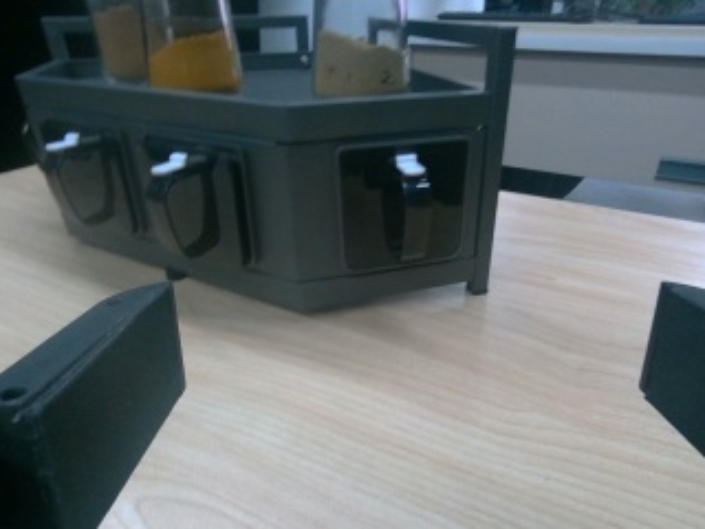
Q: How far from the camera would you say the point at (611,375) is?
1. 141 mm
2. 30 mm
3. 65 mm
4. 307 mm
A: 4
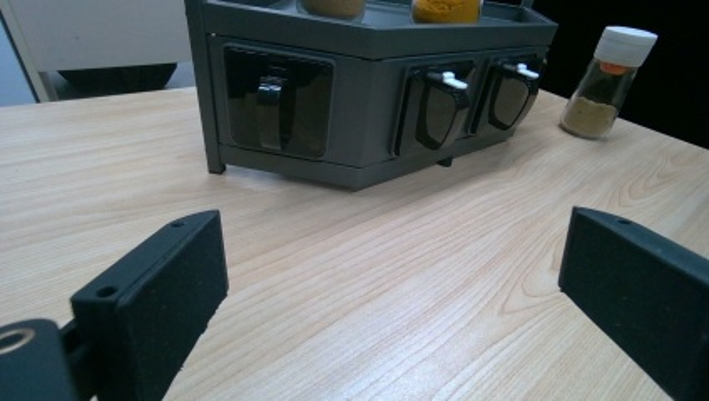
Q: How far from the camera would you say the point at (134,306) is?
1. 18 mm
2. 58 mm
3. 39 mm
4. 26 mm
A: 2
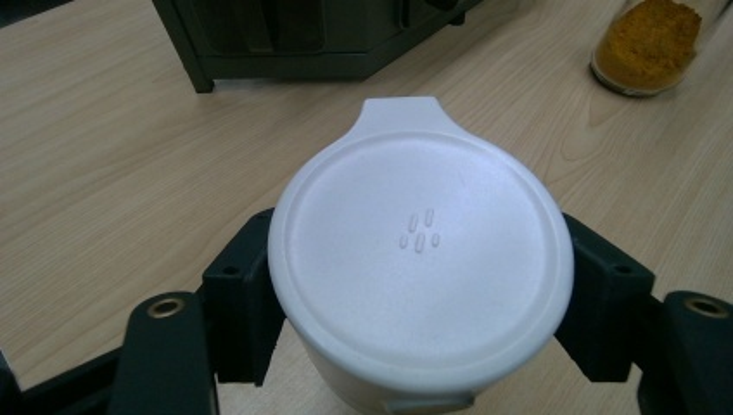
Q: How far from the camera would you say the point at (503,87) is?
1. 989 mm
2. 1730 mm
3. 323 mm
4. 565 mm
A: 3
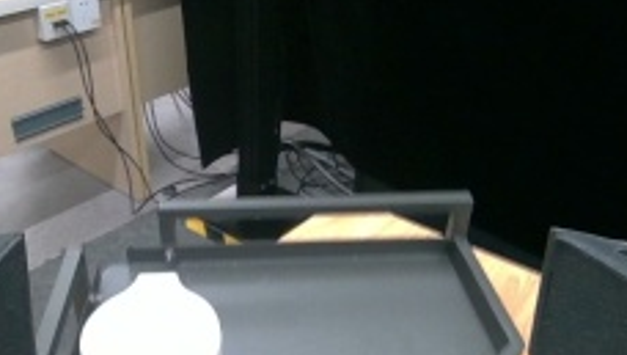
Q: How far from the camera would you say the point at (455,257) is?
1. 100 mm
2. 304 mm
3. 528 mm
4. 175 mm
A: 3
